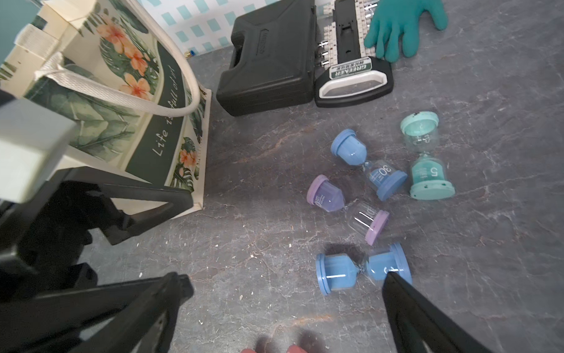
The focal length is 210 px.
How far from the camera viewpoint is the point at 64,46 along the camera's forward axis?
21.7 centimetres

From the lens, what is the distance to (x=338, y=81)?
14.59 inches

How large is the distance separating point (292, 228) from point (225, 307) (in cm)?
14.8

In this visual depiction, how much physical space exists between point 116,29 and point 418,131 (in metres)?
0.415

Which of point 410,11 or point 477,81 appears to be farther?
point 410,11

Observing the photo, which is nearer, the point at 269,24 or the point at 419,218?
the point at 419,218

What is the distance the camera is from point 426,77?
1.068 ft

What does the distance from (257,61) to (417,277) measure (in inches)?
15.94

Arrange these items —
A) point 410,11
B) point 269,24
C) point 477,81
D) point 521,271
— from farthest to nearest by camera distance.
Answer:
point 269,24 > point 410,11 > point 477,81 > point 521,271

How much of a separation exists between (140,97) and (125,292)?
0.239 metres

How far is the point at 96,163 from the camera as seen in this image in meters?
0.250

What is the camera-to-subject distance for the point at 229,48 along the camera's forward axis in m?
0.568

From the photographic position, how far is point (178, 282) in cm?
9.8

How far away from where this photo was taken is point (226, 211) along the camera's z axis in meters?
0.378

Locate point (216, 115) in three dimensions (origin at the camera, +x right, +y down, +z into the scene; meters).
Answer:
(-0.154, -0.136, 0.486)

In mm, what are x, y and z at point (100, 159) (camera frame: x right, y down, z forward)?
(-222, -20, 254)

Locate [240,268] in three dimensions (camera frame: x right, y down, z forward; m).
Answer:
(-0.065, 0.134, 0.329)

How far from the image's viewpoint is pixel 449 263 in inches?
9.36

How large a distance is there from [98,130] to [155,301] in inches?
10.55

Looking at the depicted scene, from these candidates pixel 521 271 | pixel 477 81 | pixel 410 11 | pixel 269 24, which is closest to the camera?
pixel 521 271

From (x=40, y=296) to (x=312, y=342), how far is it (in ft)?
0.859

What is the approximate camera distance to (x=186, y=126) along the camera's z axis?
0.393m

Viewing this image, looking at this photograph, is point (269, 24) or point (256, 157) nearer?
point (256, 157)
